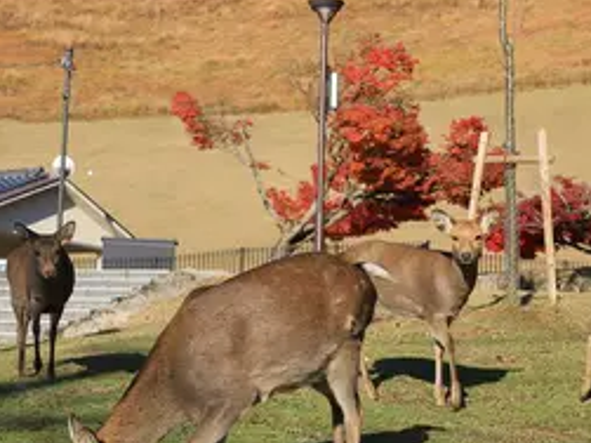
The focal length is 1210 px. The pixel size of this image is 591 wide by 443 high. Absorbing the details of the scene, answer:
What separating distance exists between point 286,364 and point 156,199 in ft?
207

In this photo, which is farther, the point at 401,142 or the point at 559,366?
the point at 401,142

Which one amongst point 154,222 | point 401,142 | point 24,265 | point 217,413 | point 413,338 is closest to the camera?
point 217,413

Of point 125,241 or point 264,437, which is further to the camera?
point 125,241

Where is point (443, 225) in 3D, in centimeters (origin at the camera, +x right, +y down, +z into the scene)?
(187, 5, 1525)

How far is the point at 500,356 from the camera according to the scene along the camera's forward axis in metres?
17.0

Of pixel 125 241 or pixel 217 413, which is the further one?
pixel 125 241

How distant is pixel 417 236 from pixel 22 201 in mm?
26180

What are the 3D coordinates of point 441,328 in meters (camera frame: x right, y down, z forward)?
(1.66, 1.22, 13.70)

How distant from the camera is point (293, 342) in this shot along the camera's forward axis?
317 inches

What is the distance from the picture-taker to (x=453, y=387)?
42.5 feet

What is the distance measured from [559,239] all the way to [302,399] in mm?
18260

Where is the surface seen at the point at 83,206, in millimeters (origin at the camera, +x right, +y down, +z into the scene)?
(-7805, -558, 44652)

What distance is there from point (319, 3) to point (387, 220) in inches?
684

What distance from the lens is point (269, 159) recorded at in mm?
78407

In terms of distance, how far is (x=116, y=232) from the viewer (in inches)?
1800

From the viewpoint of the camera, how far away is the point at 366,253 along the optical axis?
1486 cm

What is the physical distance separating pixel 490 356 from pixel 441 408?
4.44m

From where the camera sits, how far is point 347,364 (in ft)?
27.5

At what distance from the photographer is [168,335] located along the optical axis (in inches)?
319

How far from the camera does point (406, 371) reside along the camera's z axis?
15.5 metres

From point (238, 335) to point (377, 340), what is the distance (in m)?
11.3

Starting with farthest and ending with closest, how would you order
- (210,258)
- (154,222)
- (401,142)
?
1. (154,222)
2. (210,258)
3. (401,142)
